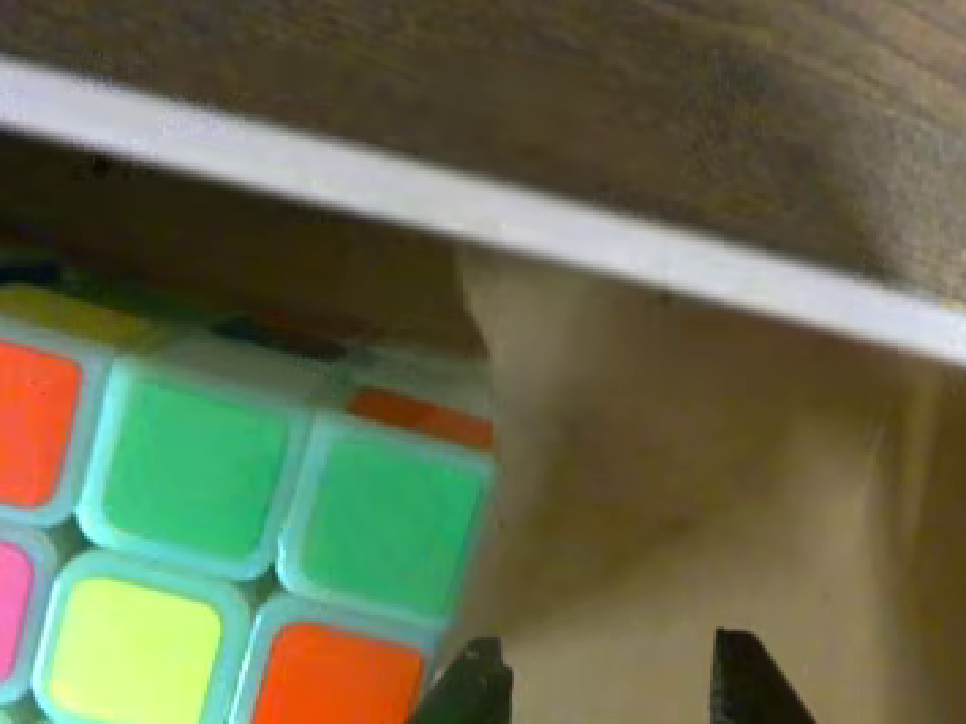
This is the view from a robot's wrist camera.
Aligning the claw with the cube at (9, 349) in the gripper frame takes 6 centimetres left and 3 centimetres up.
